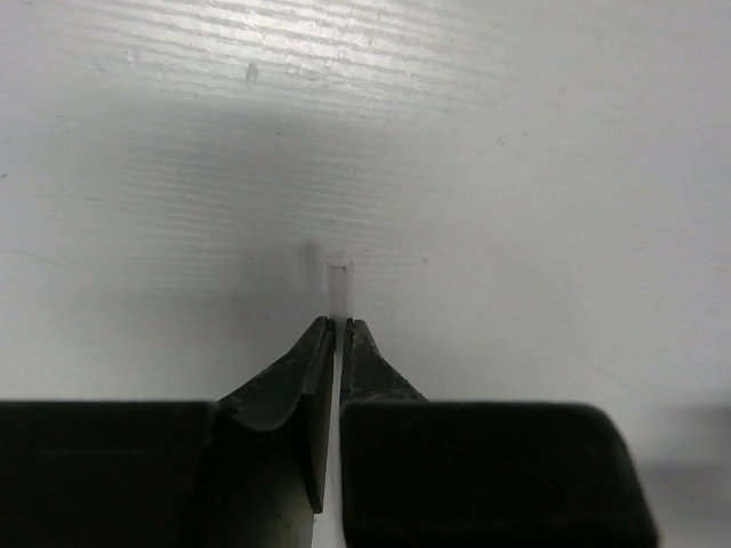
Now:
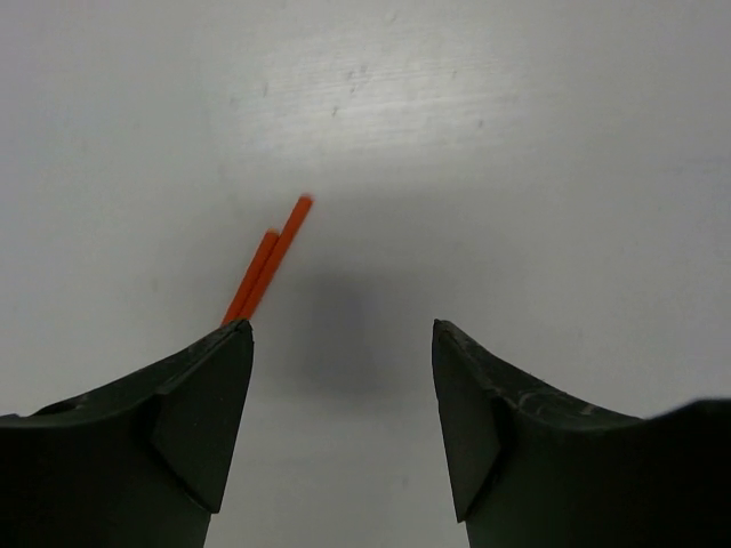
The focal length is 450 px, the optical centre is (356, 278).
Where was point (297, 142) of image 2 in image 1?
out of view
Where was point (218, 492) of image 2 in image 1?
on the gripper
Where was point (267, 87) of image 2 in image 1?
out of view
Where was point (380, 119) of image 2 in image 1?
out of view
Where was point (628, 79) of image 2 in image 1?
out of view
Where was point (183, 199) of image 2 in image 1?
out of view
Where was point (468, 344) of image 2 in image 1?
on the gripper
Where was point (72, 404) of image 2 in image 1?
on the gripper
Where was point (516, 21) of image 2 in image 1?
out of view
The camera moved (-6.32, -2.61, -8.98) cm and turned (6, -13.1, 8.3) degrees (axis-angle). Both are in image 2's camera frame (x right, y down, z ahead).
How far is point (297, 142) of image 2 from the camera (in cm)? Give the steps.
Match in image 1: out of view, so can't triangulate
Depth by eye ≈ 22.8 cm
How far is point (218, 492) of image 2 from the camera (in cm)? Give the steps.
Match in image 1: it moves with the camera, so can't triangulate
Depth by eye ≈ 11.5 cm
